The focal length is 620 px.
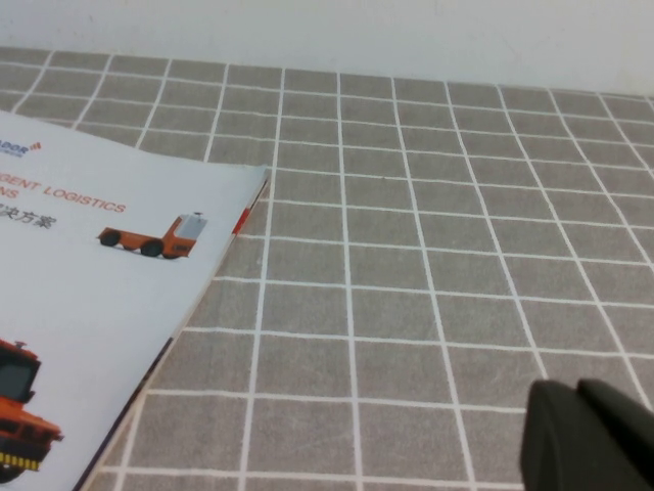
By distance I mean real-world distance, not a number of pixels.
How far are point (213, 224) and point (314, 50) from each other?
0.257 metres

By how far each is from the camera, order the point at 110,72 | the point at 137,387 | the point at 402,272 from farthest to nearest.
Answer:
the point at 110,72, the point at 402,272, the point at 137,387

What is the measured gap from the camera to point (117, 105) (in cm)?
48.8

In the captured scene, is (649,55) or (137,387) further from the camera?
(649,55)

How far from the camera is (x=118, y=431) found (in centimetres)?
26.3

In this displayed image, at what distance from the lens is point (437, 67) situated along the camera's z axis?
58.1cm

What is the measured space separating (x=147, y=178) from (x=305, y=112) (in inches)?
6.39

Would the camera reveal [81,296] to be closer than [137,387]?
No

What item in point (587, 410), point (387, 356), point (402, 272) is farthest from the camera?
point (402, 272)

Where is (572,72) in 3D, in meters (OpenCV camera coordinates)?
(0.234, -0.177, 0.592)

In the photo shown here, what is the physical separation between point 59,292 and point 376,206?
0.207m

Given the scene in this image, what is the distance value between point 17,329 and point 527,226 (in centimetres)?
31.7

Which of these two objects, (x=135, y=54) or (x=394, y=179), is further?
(x=135, y=54)

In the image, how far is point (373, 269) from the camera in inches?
14.61

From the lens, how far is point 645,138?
21.46 inches

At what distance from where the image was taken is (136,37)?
548 mm

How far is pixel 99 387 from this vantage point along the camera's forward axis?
0.913ft

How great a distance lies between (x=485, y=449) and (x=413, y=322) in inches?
3.18

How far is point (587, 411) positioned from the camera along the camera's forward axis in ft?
0.328

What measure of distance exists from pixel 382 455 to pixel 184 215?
0.635ft

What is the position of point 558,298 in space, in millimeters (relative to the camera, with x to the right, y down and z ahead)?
(139, 23, 371)

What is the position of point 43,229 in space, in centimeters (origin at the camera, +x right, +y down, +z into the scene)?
(-16.1, -1.7, 35.7)

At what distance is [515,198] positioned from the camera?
45.1 cm
